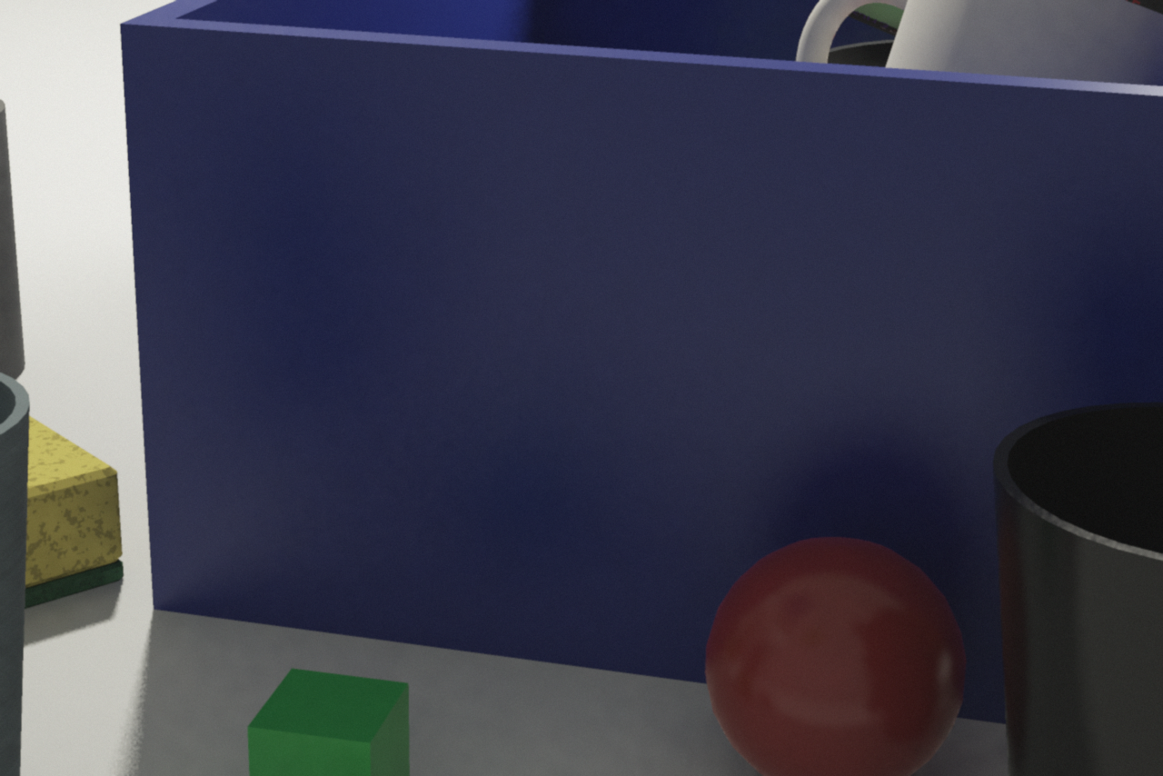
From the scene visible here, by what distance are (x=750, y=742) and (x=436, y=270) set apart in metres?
0.149

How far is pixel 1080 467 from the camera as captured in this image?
1.615ft

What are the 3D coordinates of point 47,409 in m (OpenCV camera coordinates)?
(-0.191, 0.008, 0.773)

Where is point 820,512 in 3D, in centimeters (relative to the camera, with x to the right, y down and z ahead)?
(6.2, 3.3, 56.4)

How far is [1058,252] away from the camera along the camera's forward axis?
525 mm

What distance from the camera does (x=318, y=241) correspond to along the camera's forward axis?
573 mm

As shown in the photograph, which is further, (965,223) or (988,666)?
(988,666)

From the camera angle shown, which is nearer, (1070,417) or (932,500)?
(1070,417)

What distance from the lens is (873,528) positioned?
1.843 feet

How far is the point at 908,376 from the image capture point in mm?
545

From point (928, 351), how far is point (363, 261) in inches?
5.88

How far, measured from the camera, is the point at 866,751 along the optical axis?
505 mm

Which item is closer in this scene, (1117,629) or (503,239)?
(1117,629)

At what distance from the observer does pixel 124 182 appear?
3.485 feet

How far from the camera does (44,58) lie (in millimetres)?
1328

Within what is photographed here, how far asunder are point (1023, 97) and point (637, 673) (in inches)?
7.46

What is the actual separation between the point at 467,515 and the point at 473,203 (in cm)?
8.8
